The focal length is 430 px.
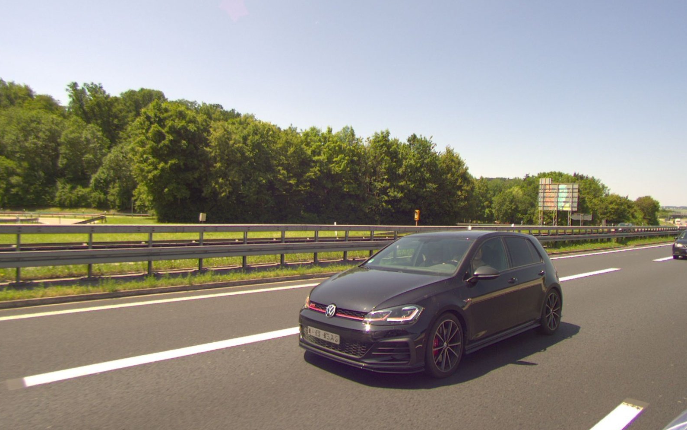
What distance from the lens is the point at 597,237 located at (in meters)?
32.9

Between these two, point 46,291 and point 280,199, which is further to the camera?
point 280,199

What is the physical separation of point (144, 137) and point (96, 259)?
41229mm

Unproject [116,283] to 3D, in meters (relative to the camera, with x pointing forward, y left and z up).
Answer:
(9.08, 4.93, -1.43)

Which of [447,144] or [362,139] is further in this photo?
[447,144]

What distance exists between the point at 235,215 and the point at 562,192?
52103 mm

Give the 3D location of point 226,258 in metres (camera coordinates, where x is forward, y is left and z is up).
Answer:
(12.61, 3.50, -1.23)

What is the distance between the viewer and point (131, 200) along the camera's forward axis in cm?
7257

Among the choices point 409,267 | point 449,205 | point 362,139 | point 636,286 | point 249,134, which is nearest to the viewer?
point 409,267

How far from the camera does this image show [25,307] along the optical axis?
7.41 meters

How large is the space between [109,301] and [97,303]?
22 centimetres

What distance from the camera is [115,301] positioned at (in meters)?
8.15

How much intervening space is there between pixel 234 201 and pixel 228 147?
719cm

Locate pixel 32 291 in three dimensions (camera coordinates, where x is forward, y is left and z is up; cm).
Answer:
(811, 608, -143)

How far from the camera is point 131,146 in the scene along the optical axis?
4656cm

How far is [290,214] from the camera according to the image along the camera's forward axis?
49762mm

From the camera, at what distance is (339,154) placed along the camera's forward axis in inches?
2114

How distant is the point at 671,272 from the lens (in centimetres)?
1427

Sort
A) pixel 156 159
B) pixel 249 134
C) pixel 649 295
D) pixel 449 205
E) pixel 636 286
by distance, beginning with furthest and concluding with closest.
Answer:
pixel 449 205
pixel 249 134
pixel 156 159
pixel 636 286
pixel 649 295

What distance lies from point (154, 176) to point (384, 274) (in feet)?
137

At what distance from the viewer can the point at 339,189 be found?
52404 mm

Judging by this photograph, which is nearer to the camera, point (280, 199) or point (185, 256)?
point (185, 256)

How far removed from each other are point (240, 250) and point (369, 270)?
23.1ft
